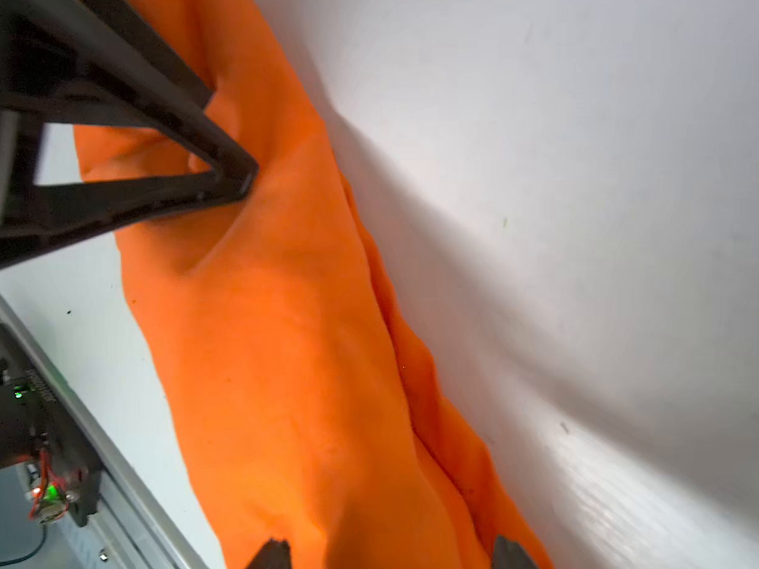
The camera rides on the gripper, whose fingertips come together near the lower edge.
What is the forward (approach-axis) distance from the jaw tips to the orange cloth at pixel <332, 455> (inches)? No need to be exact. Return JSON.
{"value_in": 1}
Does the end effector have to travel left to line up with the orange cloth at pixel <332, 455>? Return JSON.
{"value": true}
